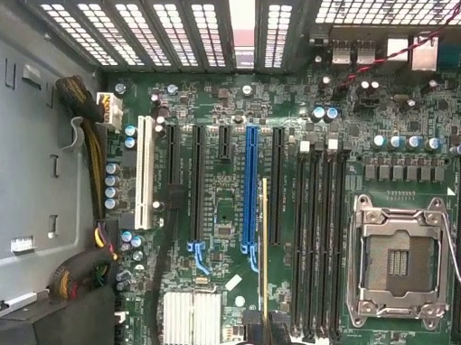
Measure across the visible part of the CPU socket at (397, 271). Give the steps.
Physical size ~ 8.3 cm
Edge pixels: (395, 317), (400, 208)
Apparent size = sqrt((400 - 395)**2 + (317 - 208)**2) = 109 px
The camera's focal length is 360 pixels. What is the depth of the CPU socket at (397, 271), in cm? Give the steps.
Distance = focal length * physical size / apparent size = 360 * 8.3 / 109 = 27.4 cm
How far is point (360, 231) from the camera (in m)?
0.273
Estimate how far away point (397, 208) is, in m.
0.272
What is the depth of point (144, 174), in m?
0.269
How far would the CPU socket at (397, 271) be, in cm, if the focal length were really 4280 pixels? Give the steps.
Distance = focal length * physical size / apparent size = 4280 * 8.3 / 109 = 325.9 cm
